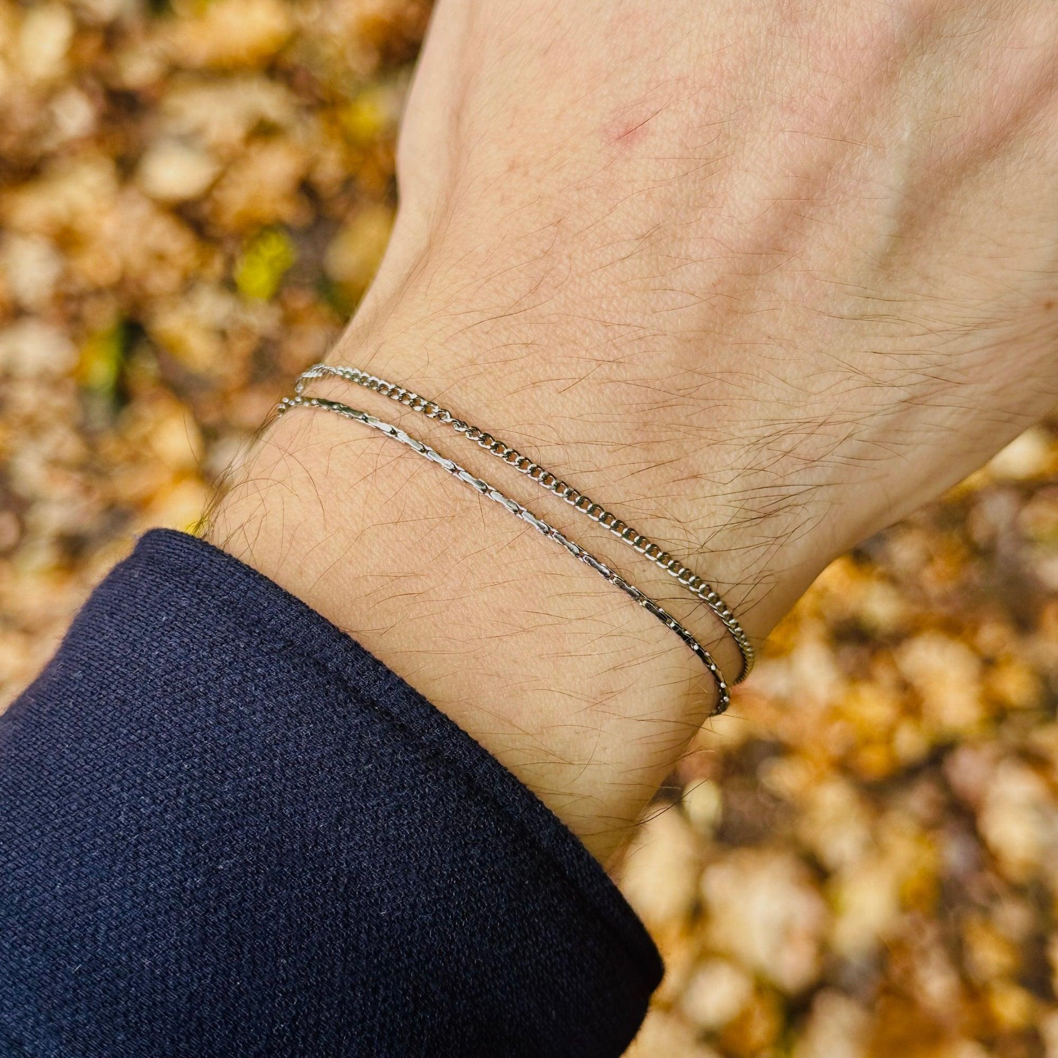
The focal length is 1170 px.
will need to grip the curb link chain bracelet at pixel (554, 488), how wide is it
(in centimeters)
0.2 cm
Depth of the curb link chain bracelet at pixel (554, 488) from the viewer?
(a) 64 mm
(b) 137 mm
b
